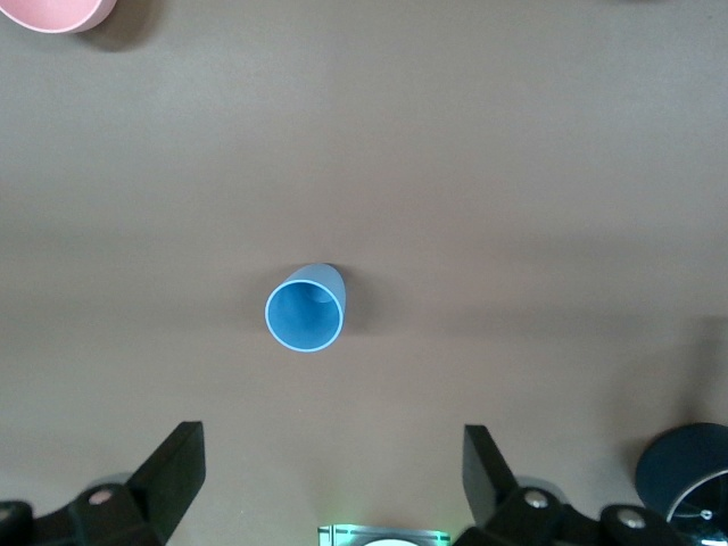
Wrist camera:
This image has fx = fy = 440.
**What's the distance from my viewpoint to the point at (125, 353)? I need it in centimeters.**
I'd say 58.7 centimeters.

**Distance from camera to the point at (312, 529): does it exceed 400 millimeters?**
Yes.

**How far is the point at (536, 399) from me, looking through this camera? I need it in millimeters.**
That's 571 millimeters.

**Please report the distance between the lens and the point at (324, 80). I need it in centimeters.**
47.1 centimeters.

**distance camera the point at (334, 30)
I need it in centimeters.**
About 45.5 centimeters.

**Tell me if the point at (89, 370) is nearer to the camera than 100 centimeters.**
Yes.

